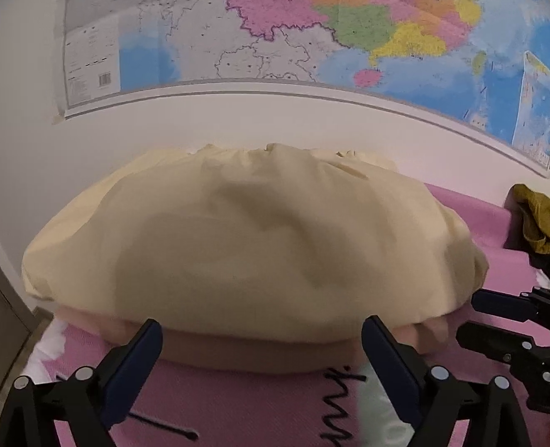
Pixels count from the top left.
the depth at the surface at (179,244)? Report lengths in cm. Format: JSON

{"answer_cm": 14.1}

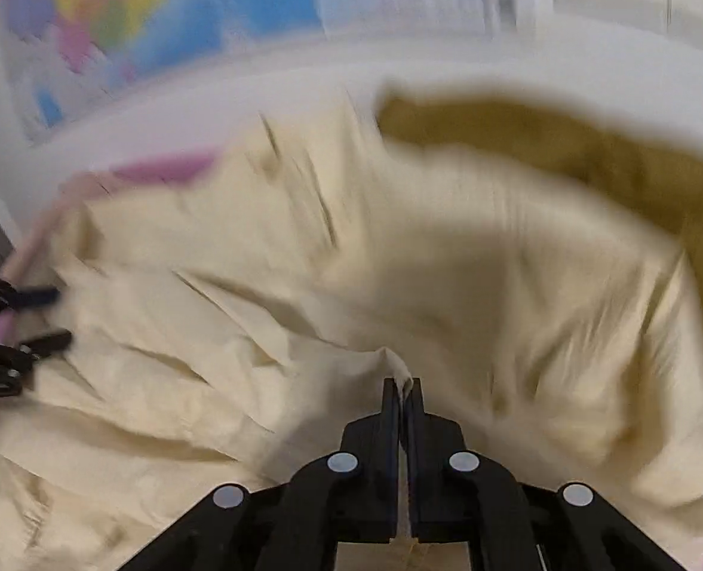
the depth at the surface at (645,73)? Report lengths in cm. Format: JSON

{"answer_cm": 18.2}

